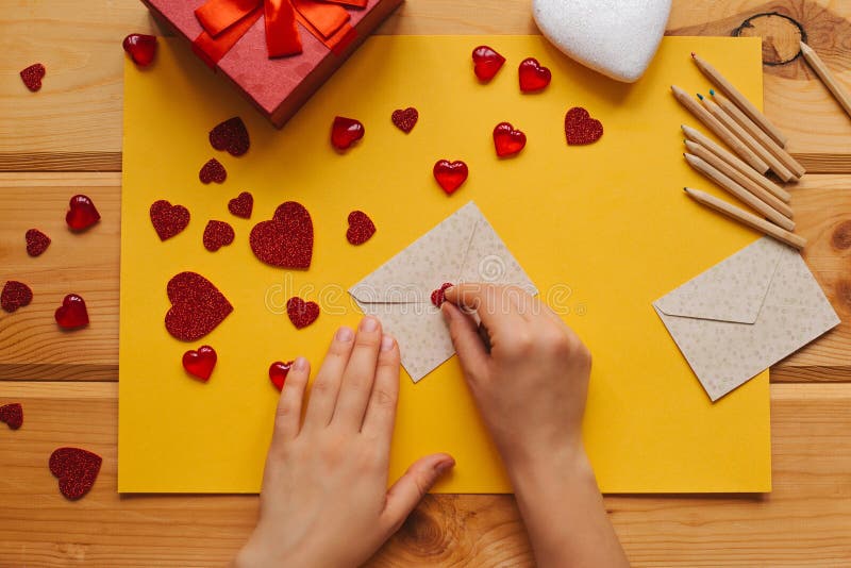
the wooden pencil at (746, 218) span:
0.09 meters
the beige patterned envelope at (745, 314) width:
0.10 meters
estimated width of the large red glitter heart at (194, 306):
0.04 meters
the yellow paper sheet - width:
0.40 meters
